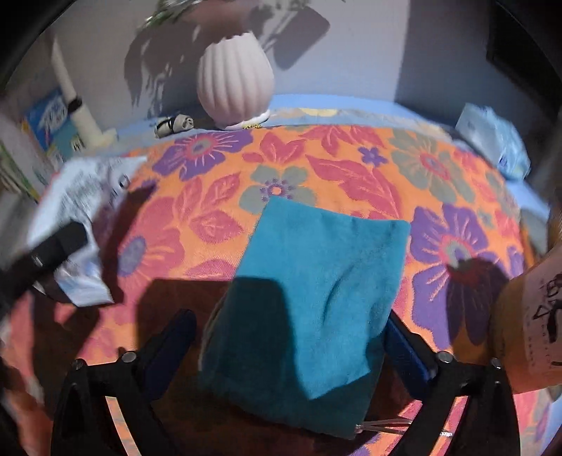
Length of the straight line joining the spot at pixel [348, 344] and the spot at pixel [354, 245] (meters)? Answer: Roughly 0.059 m.
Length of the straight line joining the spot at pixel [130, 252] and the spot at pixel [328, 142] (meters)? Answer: Roughly 0.203 m.
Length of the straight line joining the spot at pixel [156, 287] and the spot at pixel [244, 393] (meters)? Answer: Roughly 0.088 m.
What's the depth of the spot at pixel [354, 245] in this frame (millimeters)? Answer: Roughly 127 mm.
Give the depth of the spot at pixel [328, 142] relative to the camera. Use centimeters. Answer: Roughly 19.0 cm.
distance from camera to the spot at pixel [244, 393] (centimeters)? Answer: Roughly 9.0 cm.
